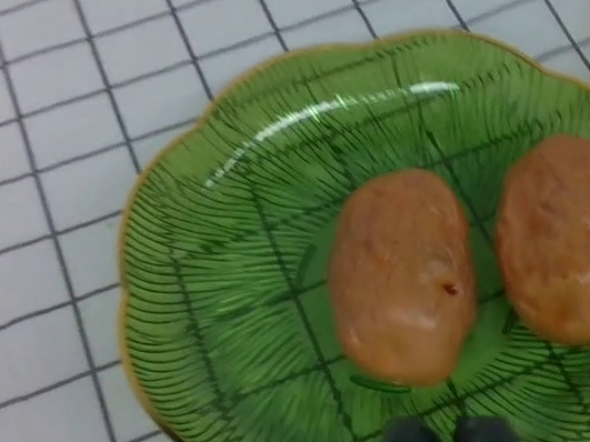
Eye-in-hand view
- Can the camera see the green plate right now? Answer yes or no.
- Yes
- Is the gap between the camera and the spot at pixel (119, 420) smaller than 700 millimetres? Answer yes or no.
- Yes
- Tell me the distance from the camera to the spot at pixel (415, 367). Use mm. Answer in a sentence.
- The camera is 402 millimetres from the spot at pixel (415, 367).
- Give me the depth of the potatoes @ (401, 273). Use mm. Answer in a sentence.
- The camera is 396 millimetres from the potatoes @ (401, 273).
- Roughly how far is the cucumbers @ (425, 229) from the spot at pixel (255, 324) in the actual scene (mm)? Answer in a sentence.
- The camera can't see the cucumbers from here.
